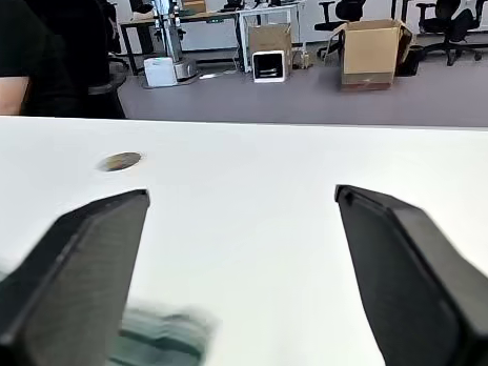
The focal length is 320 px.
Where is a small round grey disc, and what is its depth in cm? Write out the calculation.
Location: (120, 161)
Edges: (99, 167), (141, 156)
Apparent span = √((141 - 99)² + (167 - 156)²) = 43 px
Physical span ≈ 5.0 cm
Distance = focal length · physical span / apparent span = 320 · 5.0 / 43 = 37.2 cm
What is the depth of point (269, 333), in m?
0.178
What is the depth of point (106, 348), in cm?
7.2
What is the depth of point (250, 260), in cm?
22.7
